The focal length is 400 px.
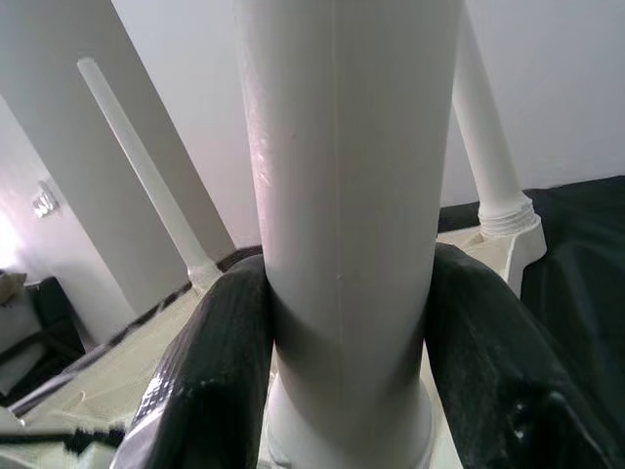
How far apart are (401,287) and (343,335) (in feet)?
0.045

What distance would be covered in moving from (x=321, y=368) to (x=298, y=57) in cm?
5.6

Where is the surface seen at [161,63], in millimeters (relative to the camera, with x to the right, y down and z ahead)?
(-334, -373, 875)

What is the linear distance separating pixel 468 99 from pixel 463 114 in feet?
0.046

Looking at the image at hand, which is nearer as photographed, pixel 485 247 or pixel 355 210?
pixel 355 210

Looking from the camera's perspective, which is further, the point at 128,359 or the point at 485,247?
the point at 128,359

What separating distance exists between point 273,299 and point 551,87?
0.517 meters

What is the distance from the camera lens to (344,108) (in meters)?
0.060

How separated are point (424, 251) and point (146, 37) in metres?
0.982

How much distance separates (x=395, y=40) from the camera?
0.058 meters

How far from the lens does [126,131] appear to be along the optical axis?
2.069 feet

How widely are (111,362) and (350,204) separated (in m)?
0.598

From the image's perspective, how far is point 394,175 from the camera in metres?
0.063

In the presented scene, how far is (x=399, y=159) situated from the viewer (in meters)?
0.063

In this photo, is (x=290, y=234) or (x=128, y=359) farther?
(x=128, y=359)

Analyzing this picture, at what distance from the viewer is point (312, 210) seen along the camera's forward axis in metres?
0.066

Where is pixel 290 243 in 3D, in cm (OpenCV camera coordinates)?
(-0.4, 0.2, 7.0)

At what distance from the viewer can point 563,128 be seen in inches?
18.56

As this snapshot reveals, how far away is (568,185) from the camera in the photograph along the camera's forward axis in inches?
19.91

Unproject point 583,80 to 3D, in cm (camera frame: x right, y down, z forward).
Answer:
(31.0, -17.0, 44.4)

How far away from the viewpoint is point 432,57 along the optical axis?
0.061 meters

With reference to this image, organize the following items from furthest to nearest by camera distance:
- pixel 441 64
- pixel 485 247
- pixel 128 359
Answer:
pixel 128 359 > pixel 485 247 > pixel 441 64

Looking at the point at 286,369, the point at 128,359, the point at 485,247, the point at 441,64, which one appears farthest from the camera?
the point at 128,359
